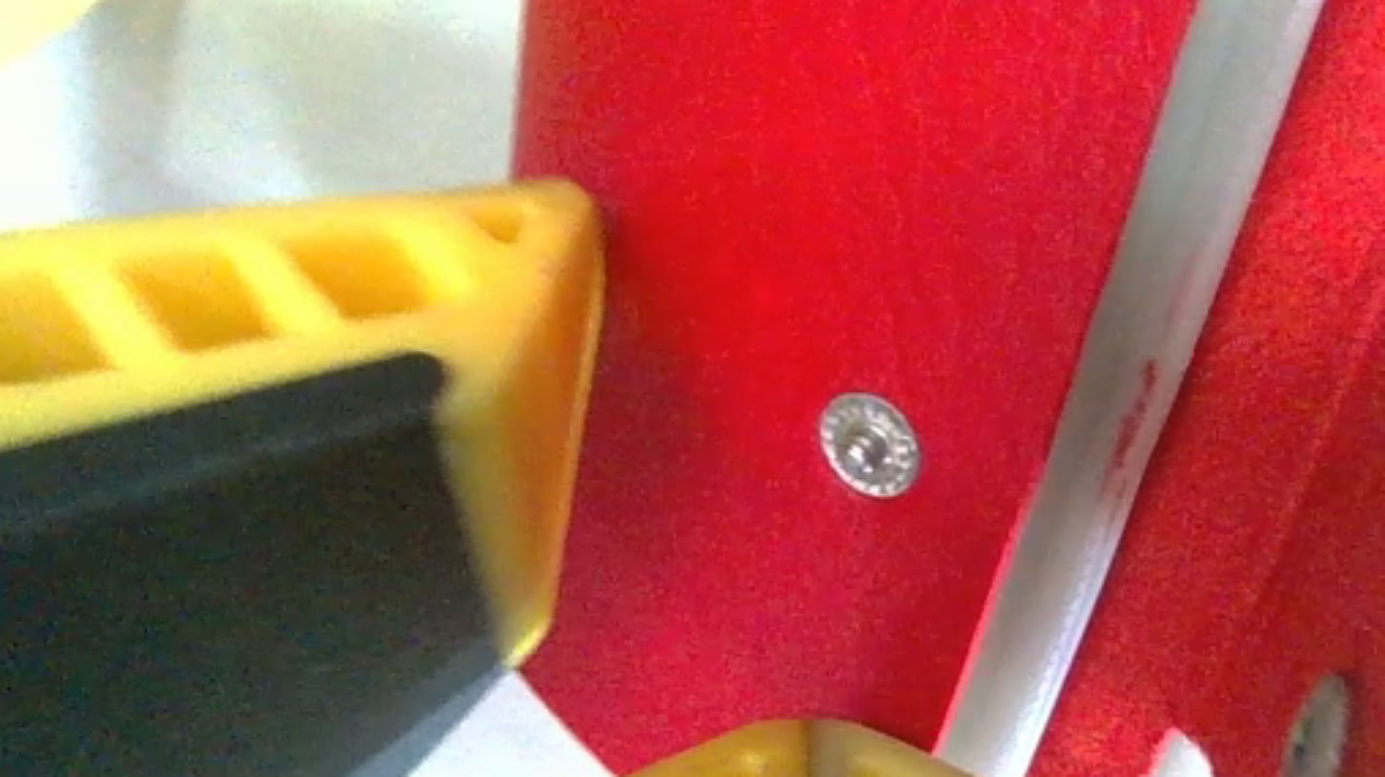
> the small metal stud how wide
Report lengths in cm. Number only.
1.1
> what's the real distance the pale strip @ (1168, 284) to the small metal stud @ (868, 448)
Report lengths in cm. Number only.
3.2
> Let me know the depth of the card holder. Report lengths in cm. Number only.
9.5
